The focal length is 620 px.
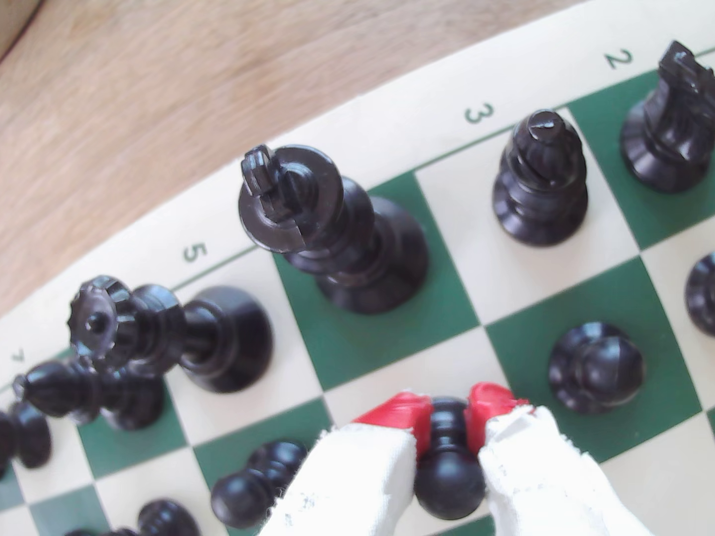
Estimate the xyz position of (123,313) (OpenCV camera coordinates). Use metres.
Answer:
(-0.038, 0.007, 0.092)

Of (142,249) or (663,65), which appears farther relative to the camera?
(142,249)

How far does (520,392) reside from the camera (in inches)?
4.81

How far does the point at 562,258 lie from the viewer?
0.125 meters

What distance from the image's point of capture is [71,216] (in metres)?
0.162

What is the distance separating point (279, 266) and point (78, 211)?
0.070 m

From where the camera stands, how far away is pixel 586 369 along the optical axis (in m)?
0.094

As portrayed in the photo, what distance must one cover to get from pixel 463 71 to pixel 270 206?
7.9 centimetres

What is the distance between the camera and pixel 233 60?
6.12 inches

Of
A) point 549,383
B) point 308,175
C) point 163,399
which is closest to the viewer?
point 308,175

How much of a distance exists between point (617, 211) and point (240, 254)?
0.286ft

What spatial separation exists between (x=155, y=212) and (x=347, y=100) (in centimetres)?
5.8

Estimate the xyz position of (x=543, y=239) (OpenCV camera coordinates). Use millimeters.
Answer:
(39, -6, 124)

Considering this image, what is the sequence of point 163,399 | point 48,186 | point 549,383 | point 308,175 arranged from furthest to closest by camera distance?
1. point 48,186
2. point 163,399
3. point 549,383
4. point 308,175

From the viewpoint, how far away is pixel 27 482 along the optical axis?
0.153 m

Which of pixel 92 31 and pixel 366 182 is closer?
pixel 366 182

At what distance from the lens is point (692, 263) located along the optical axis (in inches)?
4.59

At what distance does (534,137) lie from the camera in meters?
0.088

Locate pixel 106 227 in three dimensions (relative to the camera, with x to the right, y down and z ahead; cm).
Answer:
(-7.1, -1.2, 15.7)

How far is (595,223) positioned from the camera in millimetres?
124

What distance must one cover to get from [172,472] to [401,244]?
81mm

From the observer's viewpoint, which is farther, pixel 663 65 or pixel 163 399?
pixel 163 399
